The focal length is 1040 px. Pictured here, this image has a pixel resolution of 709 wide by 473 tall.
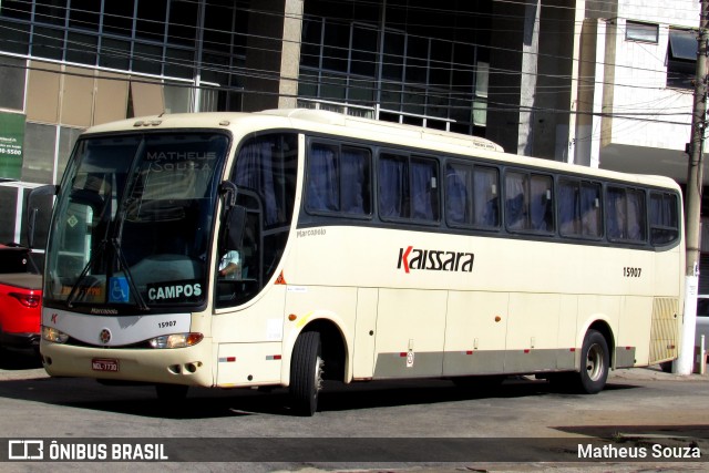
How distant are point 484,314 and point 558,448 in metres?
4.26

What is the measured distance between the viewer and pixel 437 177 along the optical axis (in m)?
14.4

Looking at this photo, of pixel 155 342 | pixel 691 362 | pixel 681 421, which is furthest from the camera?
pixel 691 362

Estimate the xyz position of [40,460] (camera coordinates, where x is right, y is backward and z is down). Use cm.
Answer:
(-263, -870, 188)

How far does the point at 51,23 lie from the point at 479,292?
15575mm

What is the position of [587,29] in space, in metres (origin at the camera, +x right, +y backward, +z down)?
(6.76, -30.06, -6.01)

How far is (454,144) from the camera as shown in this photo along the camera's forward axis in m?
15.1

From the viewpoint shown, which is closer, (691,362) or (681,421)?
(681,421)

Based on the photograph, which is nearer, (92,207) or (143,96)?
(92,207)

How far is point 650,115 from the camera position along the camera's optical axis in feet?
97.6

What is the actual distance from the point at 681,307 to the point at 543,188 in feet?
16.6

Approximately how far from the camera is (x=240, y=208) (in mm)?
11359

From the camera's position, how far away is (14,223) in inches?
1014

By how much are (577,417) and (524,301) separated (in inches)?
93.0

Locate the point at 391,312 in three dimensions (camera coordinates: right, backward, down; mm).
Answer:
(491, -13719, 1011)

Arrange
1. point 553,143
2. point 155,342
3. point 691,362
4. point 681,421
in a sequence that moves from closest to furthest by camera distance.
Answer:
point 155,342, point 681,421, point 691,362, point 553,143

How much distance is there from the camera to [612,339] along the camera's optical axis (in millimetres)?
17984

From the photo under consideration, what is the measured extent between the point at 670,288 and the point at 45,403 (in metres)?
11.6

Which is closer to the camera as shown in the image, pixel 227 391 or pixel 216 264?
pixel 216 264

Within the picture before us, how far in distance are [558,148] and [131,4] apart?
12646 mm

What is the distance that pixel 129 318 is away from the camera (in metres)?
11.4

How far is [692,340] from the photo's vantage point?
2350 centimetres

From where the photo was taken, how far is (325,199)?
12.7m
